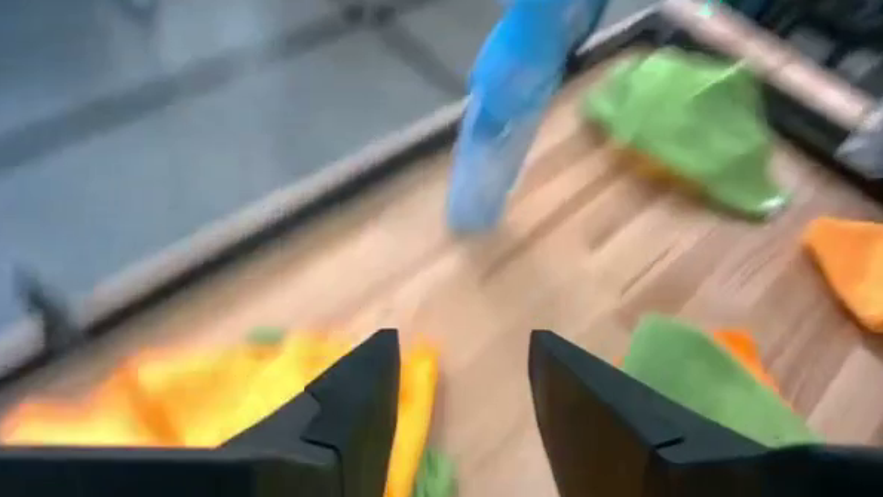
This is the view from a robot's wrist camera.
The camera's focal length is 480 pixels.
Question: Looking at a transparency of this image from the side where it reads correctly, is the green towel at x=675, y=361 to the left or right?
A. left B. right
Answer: B

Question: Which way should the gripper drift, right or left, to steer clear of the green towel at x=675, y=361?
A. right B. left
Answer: B

